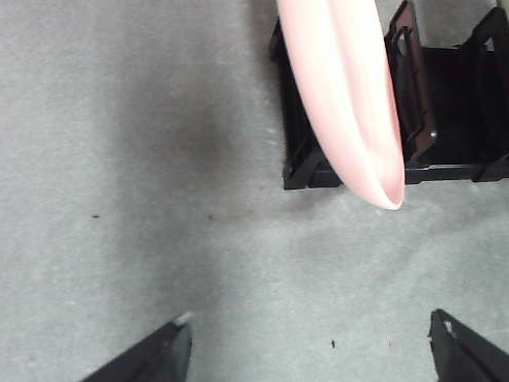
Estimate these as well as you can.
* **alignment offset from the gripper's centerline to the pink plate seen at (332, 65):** 0.008 metres right, 0.060 metres up
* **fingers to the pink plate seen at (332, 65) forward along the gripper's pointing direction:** 0.113 metres
